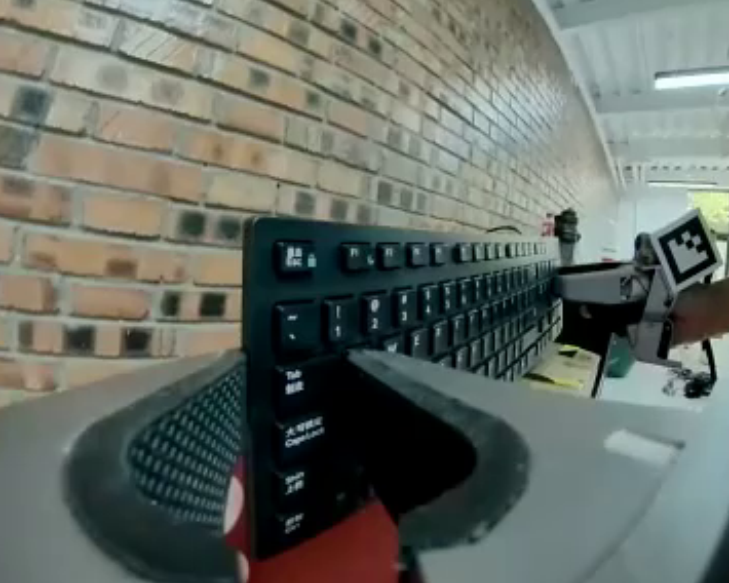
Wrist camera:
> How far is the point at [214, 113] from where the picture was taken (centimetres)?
Around 36.2 cm.
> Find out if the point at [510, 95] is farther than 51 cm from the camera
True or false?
True.
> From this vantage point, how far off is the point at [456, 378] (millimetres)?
About 100 mm.
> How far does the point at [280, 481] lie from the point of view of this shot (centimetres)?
10.9 cm, roughly.
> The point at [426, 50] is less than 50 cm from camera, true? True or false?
False.
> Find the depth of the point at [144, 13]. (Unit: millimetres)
I'd say 239 mm.
